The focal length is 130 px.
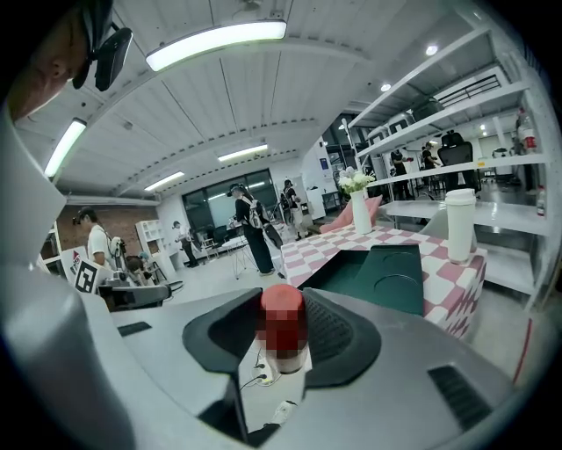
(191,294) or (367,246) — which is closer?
(367,246)

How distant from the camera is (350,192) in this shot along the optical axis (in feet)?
2.192

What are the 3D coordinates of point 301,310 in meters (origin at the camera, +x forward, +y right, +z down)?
(0.091, 0.014, 0.066)

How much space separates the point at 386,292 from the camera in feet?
0.614

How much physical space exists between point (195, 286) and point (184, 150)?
9.854ft

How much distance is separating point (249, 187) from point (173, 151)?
276.7 centimetres

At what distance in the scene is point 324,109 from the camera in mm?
2375

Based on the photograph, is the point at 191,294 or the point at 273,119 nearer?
the point at 191,294

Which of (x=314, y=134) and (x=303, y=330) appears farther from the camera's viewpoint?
(x=314, y=134)

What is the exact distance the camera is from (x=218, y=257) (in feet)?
13.471

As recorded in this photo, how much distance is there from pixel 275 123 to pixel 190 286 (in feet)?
13.520

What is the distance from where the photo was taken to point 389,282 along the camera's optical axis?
0.676ft

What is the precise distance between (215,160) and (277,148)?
2.031 m

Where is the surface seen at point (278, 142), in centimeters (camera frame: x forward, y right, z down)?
(366.8, -12.1, -246.6)

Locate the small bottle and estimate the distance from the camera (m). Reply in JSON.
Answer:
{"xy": [283, 324], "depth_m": 0.087}

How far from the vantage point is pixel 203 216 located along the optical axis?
15.186 feet

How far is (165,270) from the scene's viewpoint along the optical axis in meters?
3.195

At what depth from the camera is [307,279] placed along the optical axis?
34.4 centimetres
